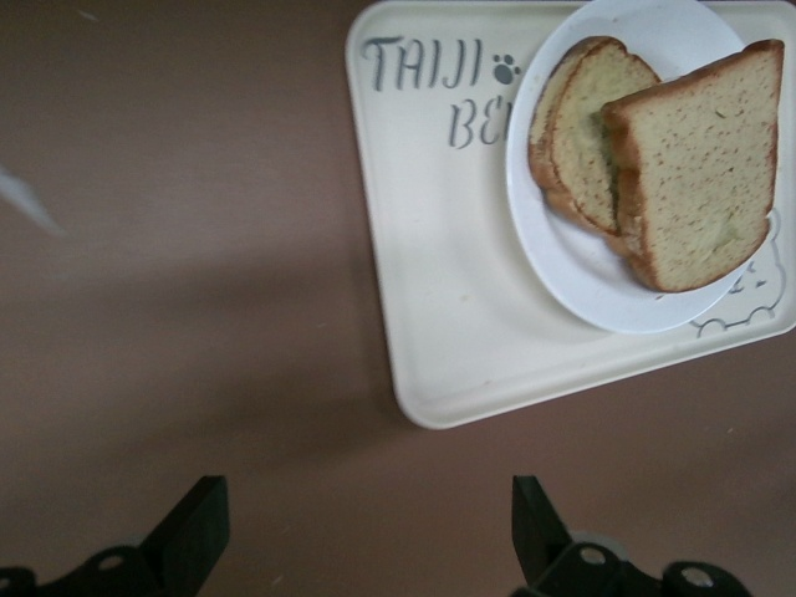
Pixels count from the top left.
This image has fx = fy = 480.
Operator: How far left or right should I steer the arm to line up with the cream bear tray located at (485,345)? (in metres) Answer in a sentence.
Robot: The off-center distance of the cream bear tray located at (485,345) from the gripper centerline is 0.067 metres to the right.
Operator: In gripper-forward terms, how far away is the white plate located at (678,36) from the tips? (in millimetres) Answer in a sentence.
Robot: Measured along the approach axis, the fingertips are short of the white plate located at (678,36) by 177 millimetres.
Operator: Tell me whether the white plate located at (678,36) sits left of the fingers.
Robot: No.
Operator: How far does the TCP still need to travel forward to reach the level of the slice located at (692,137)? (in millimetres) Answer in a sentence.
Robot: In the gripper's forward direction, the gap from the tips to the slice located at (692,137) measures 138 millimetres.
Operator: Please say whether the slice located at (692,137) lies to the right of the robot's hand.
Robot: Yes.
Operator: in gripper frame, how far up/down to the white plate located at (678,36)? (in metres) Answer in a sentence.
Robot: In the tool frame, the vertical correction needed to align with the white plate located at (678,36) is 0.227 metres up.
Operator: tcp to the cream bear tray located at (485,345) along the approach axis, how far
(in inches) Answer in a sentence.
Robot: Ignoring sideways offset, the cream bear tray located at (485,345) is ahead of the fingertips along the gripper's axis by 6.6 inches.
